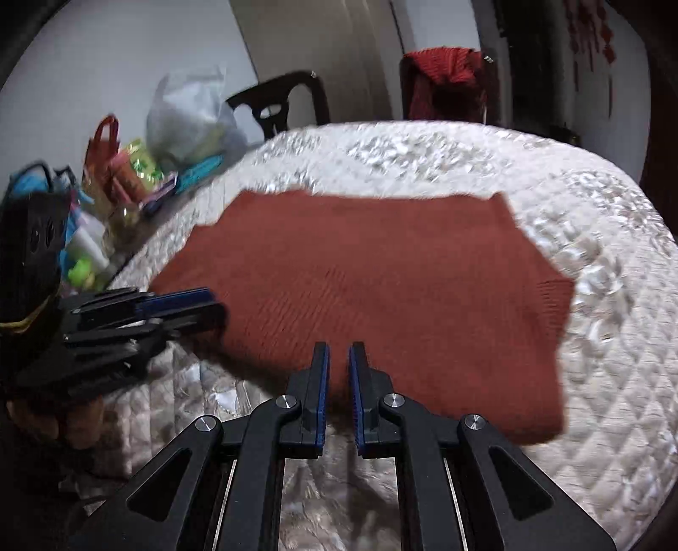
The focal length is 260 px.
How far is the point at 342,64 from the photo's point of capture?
0.772 meters

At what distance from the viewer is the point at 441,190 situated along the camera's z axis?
0.834ft

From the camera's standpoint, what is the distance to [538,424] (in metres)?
0.076

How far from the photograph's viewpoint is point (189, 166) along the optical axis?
68.4 centimetres

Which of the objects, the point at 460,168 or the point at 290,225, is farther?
the point at 460,168

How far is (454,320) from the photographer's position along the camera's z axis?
0.409ft

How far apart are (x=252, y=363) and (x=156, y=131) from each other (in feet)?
2.936

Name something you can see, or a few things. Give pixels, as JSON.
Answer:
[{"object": "clear plastic bag", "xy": [191, 115]}]

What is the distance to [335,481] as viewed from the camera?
0.107 metres

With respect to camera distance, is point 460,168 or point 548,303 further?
point 460,168

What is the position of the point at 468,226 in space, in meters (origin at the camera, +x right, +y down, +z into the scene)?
(0.102, -0.045, 0.181)

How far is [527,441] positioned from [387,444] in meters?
0.079

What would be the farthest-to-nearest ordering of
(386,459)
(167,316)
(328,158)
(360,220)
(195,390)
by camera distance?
(328,158) → (360,220) → (195,390) → (167,316) → (386,459)

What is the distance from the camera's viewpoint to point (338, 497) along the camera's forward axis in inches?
3.94

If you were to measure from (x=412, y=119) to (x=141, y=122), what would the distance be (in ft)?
3.306

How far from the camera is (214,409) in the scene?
0.489 feet

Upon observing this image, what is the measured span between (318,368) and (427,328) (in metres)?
0.061

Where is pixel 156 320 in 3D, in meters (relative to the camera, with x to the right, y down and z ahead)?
(-0.105, 0.021, 0.125)
